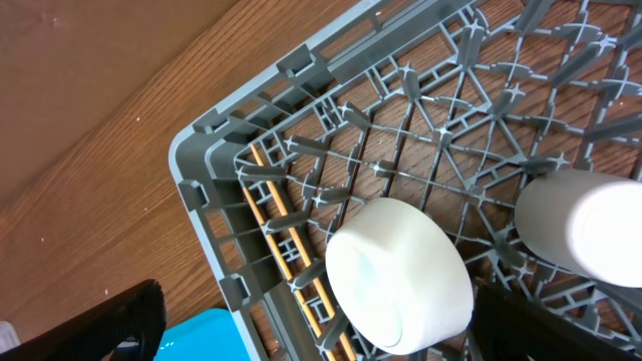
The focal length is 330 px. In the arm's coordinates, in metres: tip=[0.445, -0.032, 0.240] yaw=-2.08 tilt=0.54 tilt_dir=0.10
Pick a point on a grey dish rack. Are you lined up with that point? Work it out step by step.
Grey dish rack: pixel (288, 114)
Spot straight below the gripper: (382, 232)
Offset right in the picture ≈ -0.114 m
Offset up in the picture ≈ 0.105 m
Picture right, in the arm's axes = (cos(yaw), sin(yaw)) = (cos(-2.08), sin(-2.08)) = (-0.487, -0.873)
Picture up, in the arm's axes = (-sin(yaw), cos(yaw)) = (0.873, -0.487)
Move = offset right × picture right + offset up × picture up = -0.114 × (-0.487, -0.873) + 0.105 × (0.873, -0.487) = (0.147, 0.048) m
Goal = tip + move = (0.445, -0.032) + (0.147, 0.048) = (0.592, 0.016) m
Length of the move = √(0.147² + 0.048²) = 0.155 m
Lined up (within 0.02 m)? 0.155 ≥ 0.02, so no
